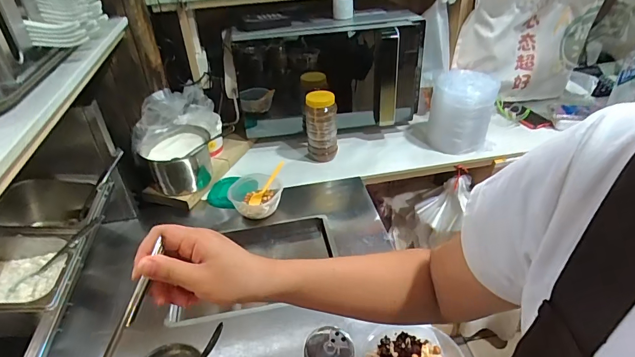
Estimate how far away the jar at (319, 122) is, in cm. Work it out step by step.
Edge pixels: (319, 90), (322, 162)
True span ≈ 19.1 cm
Apparent span = sqrt((322 - 319)^2 + (162 - 90)^2) = 72 px
Focal length ≈ 400 px
Distance from the camera = focal length * true span / apparent span = 400 * 19.1 / 72 = 106.1 cm
